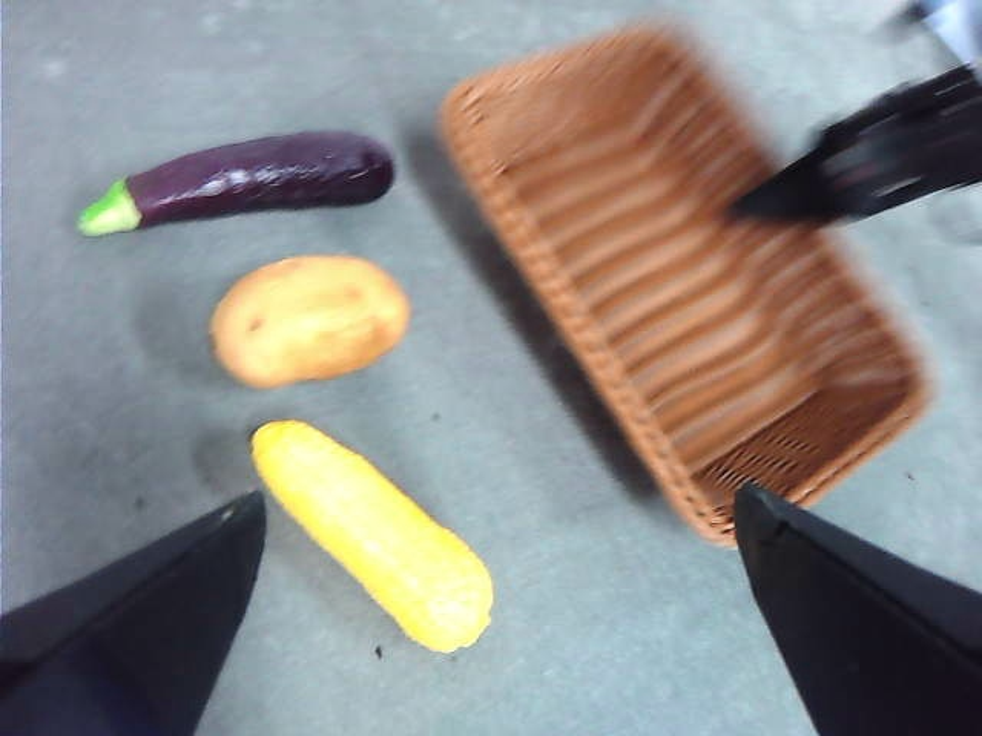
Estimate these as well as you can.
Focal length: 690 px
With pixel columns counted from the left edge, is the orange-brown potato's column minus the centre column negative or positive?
negative
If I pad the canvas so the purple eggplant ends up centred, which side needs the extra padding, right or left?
left
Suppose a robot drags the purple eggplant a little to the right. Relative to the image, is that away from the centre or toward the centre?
toward the centre
